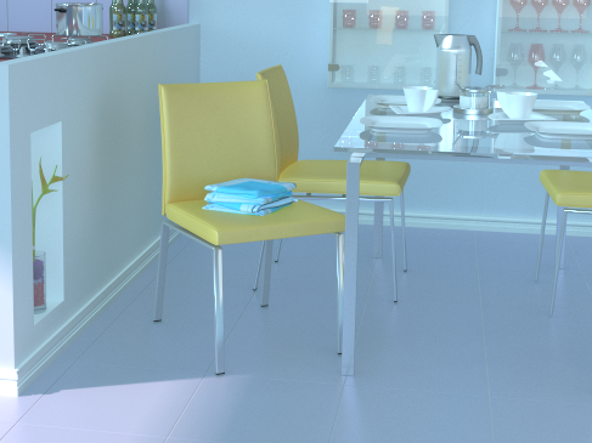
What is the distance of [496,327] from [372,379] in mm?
583

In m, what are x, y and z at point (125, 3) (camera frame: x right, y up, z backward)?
(-0.70, 0.90, -4.35)

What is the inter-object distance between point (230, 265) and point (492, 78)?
131cm

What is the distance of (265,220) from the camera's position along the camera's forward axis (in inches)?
111

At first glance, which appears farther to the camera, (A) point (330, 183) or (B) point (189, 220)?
(A) point (330, 183)

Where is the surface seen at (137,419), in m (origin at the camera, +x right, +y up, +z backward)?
(-0.36, -0.45, -2.51)

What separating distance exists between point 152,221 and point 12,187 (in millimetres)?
1283

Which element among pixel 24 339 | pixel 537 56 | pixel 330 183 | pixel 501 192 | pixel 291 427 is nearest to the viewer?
pixel 291 427

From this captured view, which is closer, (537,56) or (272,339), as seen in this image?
(272,339)

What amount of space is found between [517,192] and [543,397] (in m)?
1.72

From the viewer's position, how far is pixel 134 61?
344 cm

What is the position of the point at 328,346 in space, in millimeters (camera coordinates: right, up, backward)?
(89, -341, -3010)

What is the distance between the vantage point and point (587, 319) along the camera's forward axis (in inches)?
130

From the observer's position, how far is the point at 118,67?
3.28m

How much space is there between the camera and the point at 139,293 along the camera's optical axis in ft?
11.3

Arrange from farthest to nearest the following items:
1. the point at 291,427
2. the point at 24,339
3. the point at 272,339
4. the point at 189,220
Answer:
the point at 272,339 > the point at 189,220 > the point at 24,339 > the point at 291,427

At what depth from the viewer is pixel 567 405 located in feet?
8.72

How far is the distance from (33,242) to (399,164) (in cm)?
135

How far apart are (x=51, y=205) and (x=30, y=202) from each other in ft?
0.76

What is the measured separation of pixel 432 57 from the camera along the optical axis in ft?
13.4

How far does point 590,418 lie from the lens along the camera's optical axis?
8.51 ft

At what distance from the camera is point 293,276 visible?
144 inches

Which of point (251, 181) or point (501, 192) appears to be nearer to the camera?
point (251, 181)
